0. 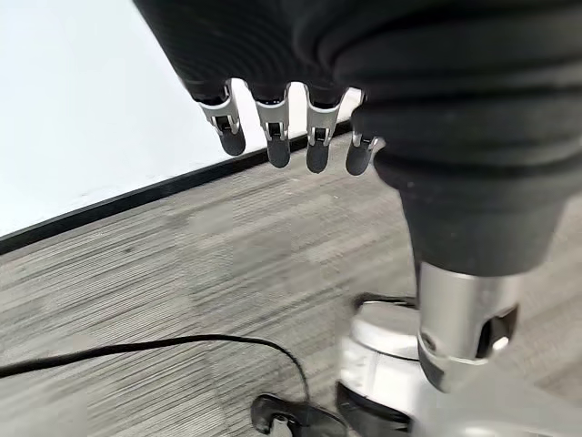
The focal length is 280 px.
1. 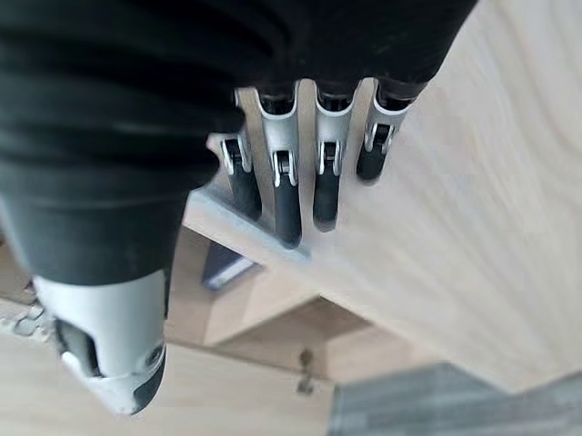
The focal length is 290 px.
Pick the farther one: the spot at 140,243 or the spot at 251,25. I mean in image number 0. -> Of the spot at 140,243 and the spot at 251,25, the camera is farther from the spot at 140,243.
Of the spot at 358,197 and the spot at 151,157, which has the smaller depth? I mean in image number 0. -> Of the spot at 358,197 and the spot at 151,157, nearest the camera position is the spot at 151,157.
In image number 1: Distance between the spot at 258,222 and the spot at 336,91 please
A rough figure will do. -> The distance of the spot at 258,222 from the spot at 336,91 is about 7 centimetres.
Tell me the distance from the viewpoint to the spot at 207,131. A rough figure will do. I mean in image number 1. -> The distance from the camera to the spot at 207,131 is 5 centimetres.
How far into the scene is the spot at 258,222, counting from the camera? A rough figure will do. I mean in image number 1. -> Looking through the camera, the spot at 258,222 is about 14 centimetres away.
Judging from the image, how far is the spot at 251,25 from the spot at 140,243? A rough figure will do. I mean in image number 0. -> As the crow flies, the spot at 251,25 to the spot at 140,243 is 64 centimetres.
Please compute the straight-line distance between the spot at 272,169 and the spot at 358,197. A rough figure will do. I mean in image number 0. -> The segment joining the spot at 272,169 and the spot at 358,197 has a length of 21 centimetres.
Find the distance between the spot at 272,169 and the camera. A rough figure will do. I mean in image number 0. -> The spot at 272,169 appears at a camera distance of 67 centimetres.
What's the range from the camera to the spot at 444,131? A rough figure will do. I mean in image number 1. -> The z-distance from the camera to the spot at 444,131 is 15 centimetres.
